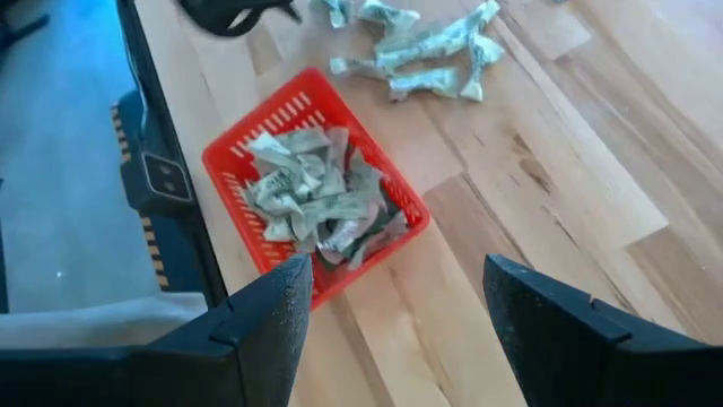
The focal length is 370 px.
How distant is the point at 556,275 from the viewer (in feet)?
0.814

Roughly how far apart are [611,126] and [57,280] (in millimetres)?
1898

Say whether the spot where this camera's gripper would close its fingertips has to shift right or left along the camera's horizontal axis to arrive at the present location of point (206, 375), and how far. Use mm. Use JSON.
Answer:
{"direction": "left", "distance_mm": 33}

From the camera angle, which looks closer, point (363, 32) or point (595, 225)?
point (595, 225)

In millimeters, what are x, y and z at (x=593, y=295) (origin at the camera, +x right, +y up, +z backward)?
(149, -60, -240)

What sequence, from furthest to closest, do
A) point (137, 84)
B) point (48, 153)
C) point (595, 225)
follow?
point (48, 153)
point (137, 84)
point (595, 225)

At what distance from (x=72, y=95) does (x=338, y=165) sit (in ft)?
6.706

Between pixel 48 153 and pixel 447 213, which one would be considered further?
pixel 48 153

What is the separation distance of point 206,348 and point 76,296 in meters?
1.786

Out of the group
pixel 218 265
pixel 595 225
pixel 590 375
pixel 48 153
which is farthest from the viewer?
pixel 48 153

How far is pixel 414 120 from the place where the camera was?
304mm

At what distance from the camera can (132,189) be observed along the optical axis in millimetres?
299

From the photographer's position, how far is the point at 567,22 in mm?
289

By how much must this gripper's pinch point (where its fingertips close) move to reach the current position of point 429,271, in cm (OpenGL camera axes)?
(3.5, -3.1, -16.2)

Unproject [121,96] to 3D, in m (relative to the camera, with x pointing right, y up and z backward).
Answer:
(-1.105, 0.483, -1.625)

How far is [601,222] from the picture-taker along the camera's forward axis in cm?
24.9

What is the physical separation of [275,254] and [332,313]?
0.212 ft

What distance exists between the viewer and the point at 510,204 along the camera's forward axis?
26.8 cm

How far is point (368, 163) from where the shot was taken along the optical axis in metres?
0.277

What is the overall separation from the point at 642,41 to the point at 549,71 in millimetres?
67

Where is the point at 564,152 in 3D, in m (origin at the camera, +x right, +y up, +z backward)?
(0.143, 0.038, -0.266)

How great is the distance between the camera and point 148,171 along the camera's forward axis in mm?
302

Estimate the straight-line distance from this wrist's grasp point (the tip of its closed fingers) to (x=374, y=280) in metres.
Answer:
0.177

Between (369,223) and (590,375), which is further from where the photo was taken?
(369,223)

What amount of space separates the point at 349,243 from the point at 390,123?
0.364ft

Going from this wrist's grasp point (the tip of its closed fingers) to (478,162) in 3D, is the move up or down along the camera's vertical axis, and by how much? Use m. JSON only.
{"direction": "up", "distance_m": 0.051}

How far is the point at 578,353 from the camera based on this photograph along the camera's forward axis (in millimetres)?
66
